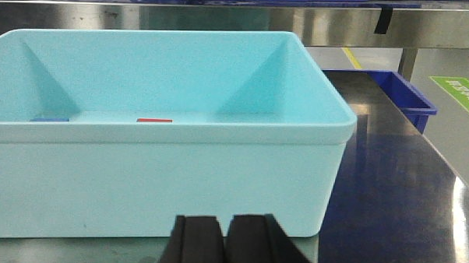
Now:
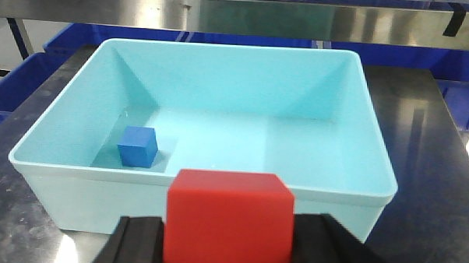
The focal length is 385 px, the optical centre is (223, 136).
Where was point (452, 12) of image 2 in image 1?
[380, 9]
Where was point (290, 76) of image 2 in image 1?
[226, 63]
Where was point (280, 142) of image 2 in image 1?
hidden
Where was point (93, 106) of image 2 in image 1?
out of view
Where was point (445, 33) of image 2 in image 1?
[376, 31]
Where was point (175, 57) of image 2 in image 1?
[95, 46]
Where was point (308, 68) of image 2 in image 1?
[244, 53]
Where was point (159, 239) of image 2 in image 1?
on the gripper
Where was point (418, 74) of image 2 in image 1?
[357, 76]
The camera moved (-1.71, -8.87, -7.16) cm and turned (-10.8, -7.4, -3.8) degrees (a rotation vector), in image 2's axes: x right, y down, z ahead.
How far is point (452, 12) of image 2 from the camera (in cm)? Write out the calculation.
In image 1: (380, 9)
Lens distortion: small
With the camera's turn undone = (380, 9) rotated by (10.8, 7.4, 3.8) degrees = (471, -76)
Parallax in y = -76 − 12 = -88 px
Pixels from centre = -76 − 136 = -212 px
Depth = (focal length × move down − pixels from centre × move ahead) ÷ parallax = (385 × (-8.87) − (-212) × (-7.16)) ÷ (-88) = (-3414.95 − 1517.92) ÷ (-88) = -4932.87 ÷ (-88) = 56.1 cm
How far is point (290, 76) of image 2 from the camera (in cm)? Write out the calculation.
In image 1: (226, 63)
Lens distortion: small
With the camera's turn undone = (226, 63) rotated by (10.8, 7.4, 3.8) degrees = (285, -15)
Parallax in y = -15 − 76 = -91 px
Pixels from centre = -15 − 136 = -151 px
Depth = (focal length × move down − pixels from centre × move ahead) ÷ parallax = (385 × (-8.87) − (-151) × (-7.16)) ÷ (-91) = (-3414.95 − 1081.16) ÷ (-91) = -4496.11 ÷ (-91) = 49.4 cm
